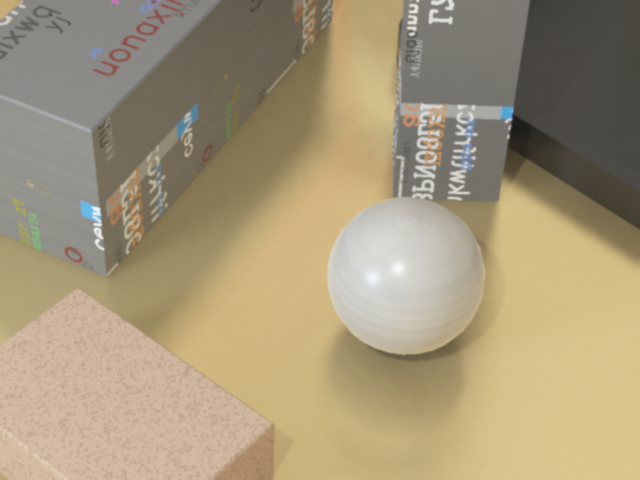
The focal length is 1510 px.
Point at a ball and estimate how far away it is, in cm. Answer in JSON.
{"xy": [406, 275], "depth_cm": 51.5}
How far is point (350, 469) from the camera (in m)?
0.517
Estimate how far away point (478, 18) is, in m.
0.548
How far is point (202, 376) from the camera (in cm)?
50.7
